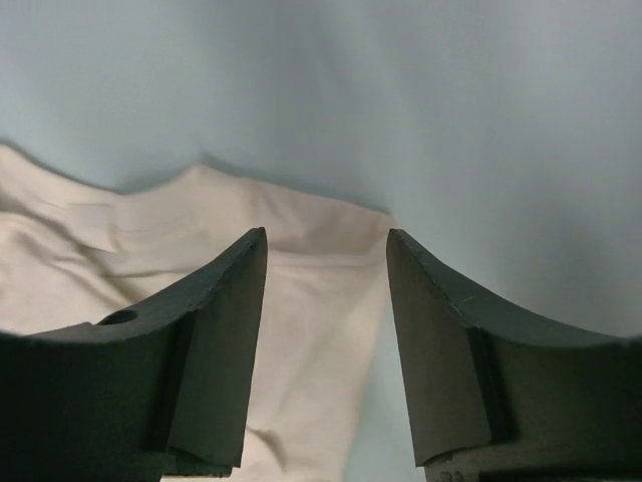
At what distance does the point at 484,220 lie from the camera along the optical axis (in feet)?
0.63

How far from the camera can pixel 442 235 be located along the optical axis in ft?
0.64

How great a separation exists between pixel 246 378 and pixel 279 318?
103mm

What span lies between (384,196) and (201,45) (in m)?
0.12

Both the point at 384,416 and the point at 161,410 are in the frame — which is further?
the point at 384,416

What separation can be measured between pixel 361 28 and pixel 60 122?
17.4cm

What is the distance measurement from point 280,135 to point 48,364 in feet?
0.58

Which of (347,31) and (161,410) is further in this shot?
(347,31)

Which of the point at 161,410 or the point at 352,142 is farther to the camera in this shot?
the point at 352,142

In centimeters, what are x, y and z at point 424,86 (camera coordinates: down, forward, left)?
(-7.4, 18.5, -4.7)

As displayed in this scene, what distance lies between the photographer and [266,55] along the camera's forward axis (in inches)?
7.70

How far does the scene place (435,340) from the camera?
8.9cm

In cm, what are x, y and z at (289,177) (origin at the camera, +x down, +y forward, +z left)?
(-3.5, 20.6, 1.9)

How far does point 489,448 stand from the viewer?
6.5 cm

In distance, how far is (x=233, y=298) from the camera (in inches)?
3.92

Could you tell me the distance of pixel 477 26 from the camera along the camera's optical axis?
17.7 centimetres

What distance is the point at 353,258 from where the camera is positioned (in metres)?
0.20

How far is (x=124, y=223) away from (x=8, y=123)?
0.09 metres

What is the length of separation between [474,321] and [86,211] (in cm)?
23.2

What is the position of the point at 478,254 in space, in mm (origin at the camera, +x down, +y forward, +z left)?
(5, 195, -76)

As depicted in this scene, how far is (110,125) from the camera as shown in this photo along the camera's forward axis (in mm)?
216
